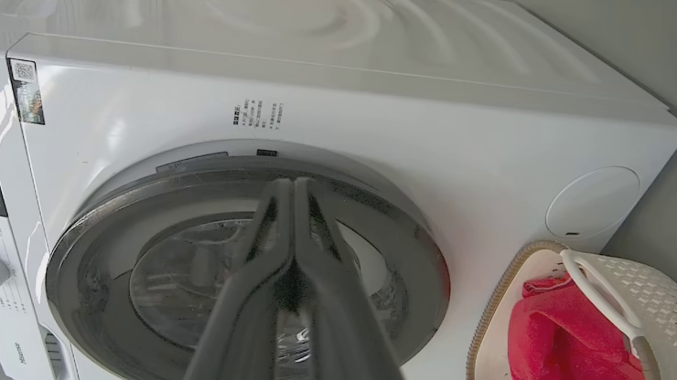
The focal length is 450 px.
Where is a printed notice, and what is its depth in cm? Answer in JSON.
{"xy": [257, 114], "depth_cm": 42.9}
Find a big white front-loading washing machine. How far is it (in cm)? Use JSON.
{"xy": [127, 82], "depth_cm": 41.0}
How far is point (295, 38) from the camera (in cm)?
50.0
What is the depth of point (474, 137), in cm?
44.9
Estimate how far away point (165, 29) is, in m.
0.48
